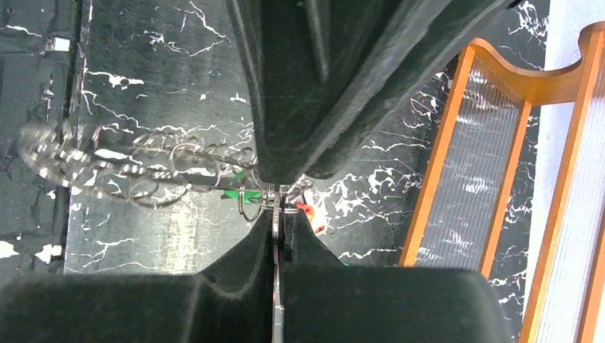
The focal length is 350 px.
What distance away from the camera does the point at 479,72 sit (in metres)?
0.525

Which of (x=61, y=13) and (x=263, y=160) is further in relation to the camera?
(x=61, y=13)

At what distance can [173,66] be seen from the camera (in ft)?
1.027

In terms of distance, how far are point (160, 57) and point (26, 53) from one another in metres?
0.096

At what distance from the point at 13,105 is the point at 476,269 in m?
0.602

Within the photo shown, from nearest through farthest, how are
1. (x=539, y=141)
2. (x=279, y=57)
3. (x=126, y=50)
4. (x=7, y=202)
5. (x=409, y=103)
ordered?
(x=279, y=57)
(x=7, y=202)
(x=126, y=50)
(x=409, y=103)
(x=539, y=141)

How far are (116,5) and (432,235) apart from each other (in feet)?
1.502

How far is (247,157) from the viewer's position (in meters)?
0.350

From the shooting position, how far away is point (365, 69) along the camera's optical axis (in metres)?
0.079

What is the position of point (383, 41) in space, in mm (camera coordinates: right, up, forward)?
(17, 28, 74)

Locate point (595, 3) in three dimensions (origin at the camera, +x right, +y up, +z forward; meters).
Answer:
(0.501, 0.286, 0.588)

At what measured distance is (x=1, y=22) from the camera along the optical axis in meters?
0.254

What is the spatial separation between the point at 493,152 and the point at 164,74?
49.6 cm

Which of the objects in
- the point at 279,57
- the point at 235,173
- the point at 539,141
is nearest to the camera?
the point at 279,57

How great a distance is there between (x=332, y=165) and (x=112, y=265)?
0.258 metres

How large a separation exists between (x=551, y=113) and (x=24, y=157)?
0.779 m

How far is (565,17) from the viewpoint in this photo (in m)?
0.624

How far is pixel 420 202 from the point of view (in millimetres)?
447

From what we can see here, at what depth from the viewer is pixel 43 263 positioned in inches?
10.67

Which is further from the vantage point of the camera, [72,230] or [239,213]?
[239,213]

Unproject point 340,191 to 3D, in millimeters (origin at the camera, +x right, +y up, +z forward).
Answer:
(45, -24, 408)

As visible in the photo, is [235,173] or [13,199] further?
[235,173]

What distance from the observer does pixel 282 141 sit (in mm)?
97
